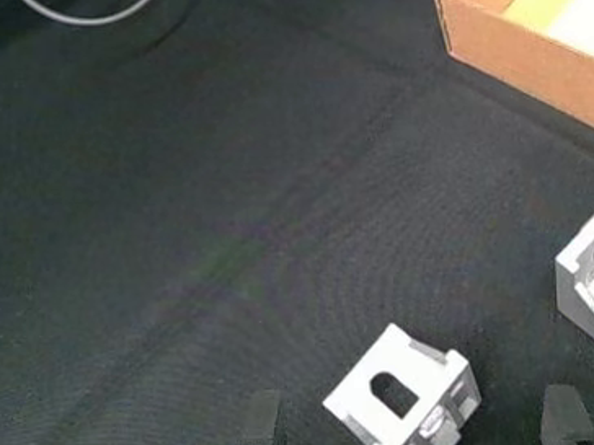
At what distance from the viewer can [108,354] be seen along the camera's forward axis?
0.261m

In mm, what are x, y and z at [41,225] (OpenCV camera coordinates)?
(-116, 1, 307)

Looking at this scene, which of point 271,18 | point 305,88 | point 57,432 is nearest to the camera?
point 57,432

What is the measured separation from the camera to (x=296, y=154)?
278mm

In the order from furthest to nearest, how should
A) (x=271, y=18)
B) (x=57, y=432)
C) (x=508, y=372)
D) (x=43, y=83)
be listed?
(x=43, y=83) → (x=271, y=18) → (x=57, y=432) → (x=508, y=372)

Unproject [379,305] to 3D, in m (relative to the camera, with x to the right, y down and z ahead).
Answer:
(0.030, 0.030, 0.231)

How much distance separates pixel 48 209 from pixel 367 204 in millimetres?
154

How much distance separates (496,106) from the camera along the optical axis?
25.5 cm

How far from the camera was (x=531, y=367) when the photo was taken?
0.202 m

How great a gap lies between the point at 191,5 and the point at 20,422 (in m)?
0.222

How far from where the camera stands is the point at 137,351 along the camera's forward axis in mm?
257

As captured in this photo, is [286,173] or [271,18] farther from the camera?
[271,18]

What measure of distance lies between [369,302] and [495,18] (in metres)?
0.115

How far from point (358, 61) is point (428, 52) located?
0.033 metres

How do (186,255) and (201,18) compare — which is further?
(201,18)

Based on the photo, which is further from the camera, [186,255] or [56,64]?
[56,64]

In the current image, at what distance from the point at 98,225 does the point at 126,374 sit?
0.074 m

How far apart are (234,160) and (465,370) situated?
15.3 centimetres

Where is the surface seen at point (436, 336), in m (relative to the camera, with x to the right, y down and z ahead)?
(0.048, 0.039, 0.218)

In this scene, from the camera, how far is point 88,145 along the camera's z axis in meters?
0.324

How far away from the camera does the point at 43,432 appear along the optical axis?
0.254m

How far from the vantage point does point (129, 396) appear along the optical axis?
0.248 meters

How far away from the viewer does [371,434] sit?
20.1 cm
